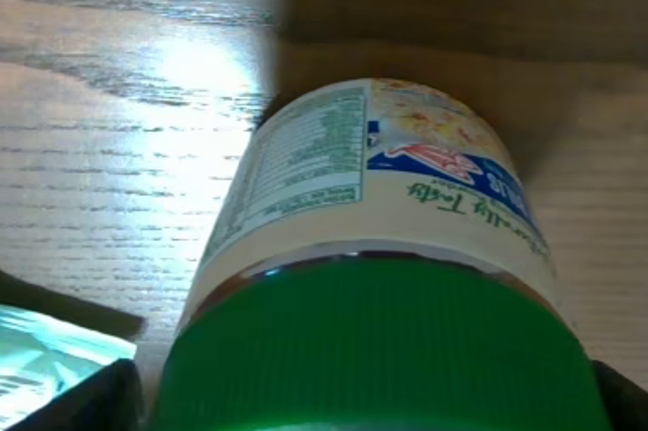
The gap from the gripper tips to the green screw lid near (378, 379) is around 1.6 in.
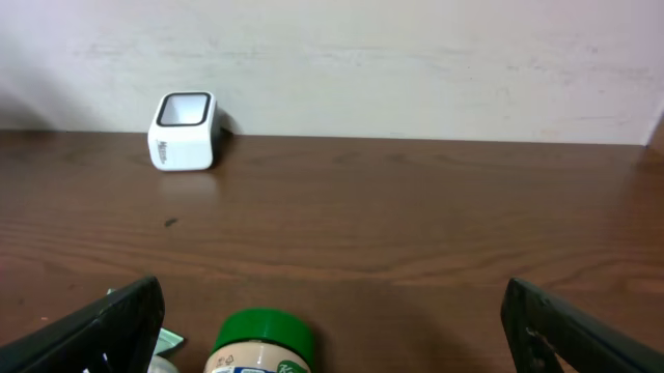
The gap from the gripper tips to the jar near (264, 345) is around 4.7 in.
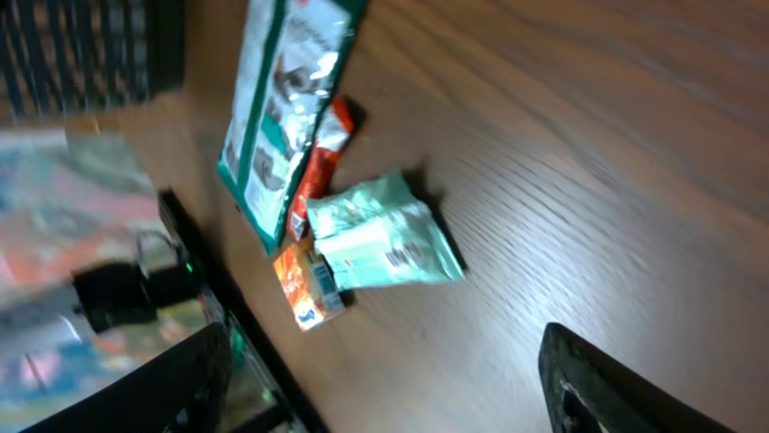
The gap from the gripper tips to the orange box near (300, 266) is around 10.1 in.
